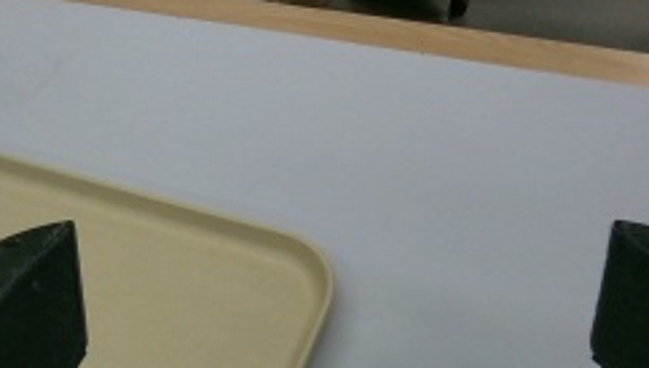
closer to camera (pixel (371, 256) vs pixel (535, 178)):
pixel (371, 256)
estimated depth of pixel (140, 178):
31.5 centimeters
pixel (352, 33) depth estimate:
49.9 centimeters
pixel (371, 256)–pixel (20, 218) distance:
17.8 centimeters
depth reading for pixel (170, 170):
32.1 centimeters
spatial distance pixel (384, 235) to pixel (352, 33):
26.2 centimeters
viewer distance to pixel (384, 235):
28.6 centimeters
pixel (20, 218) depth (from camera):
28.6 centimeters
